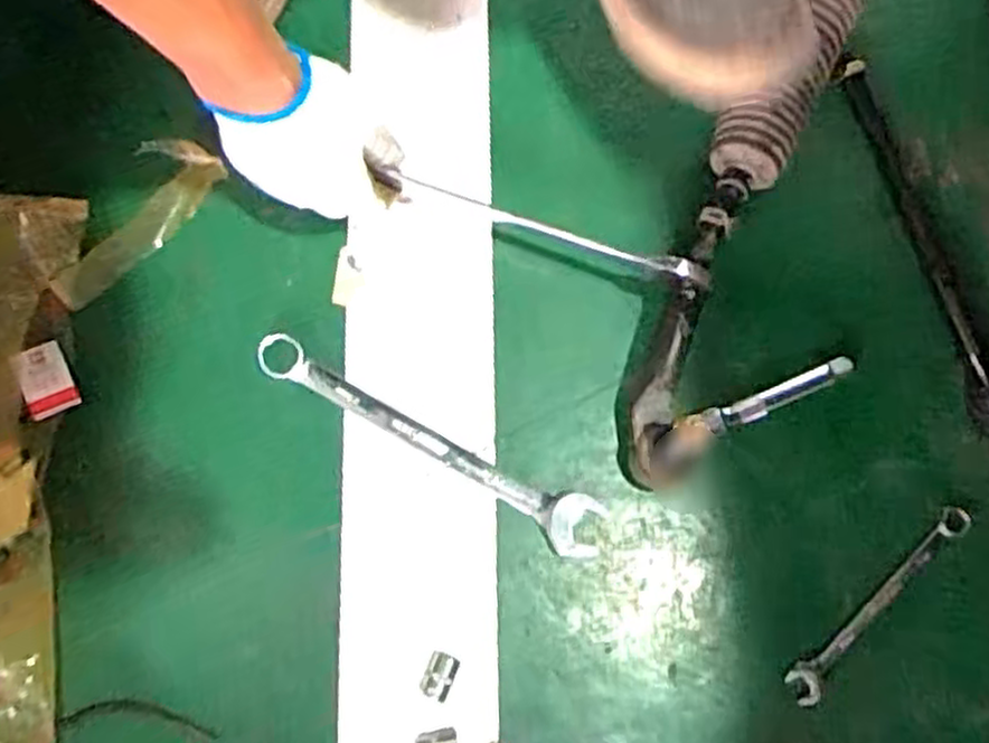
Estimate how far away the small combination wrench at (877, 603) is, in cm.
55.8
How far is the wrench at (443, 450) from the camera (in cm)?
57.4
